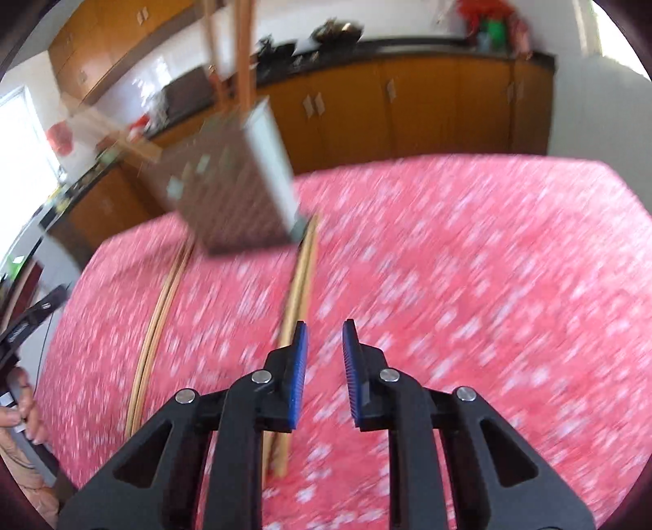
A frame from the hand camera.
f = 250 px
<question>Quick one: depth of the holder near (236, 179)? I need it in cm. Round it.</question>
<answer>The holder near (236, 179) sits about 20 cm away.</answer>
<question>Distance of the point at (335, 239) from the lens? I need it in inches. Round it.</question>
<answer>Close to 10 in.</answer>
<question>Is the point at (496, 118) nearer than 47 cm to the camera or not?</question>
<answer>No</answer>
